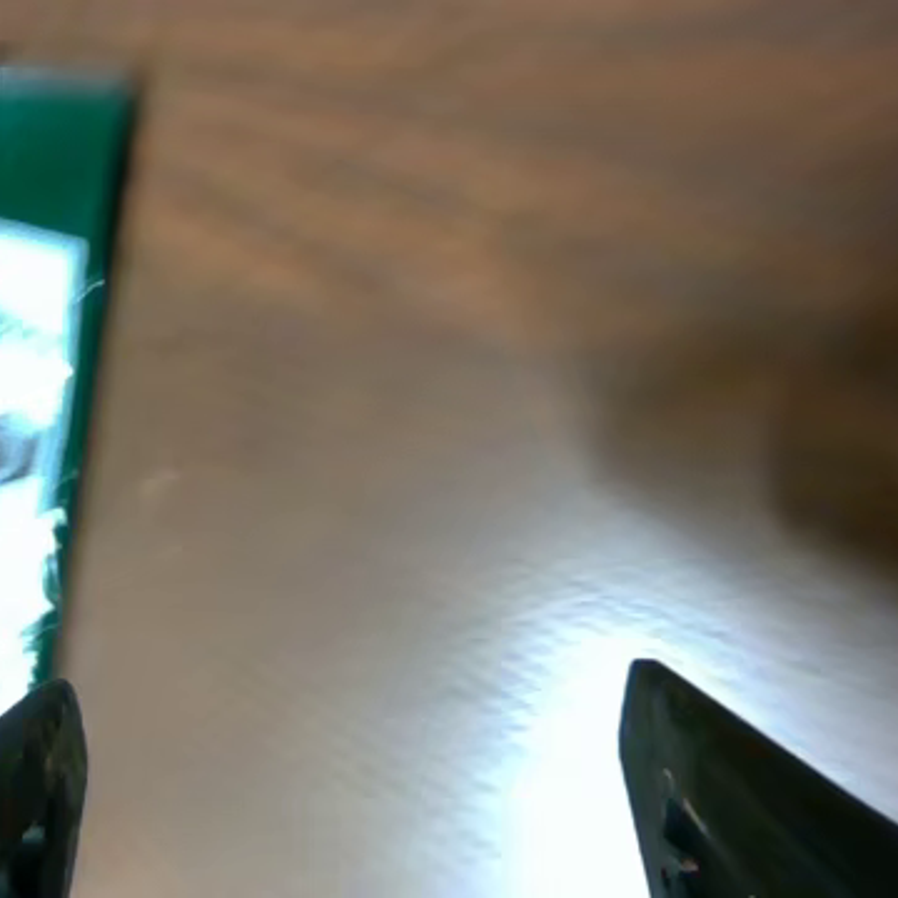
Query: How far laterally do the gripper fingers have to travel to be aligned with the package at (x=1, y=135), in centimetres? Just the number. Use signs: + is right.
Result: -9.9
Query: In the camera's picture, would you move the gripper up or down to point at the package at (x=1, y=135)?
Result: up
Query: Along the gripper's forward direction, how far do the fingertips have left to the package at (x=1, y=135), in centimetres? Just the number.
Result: 18.1
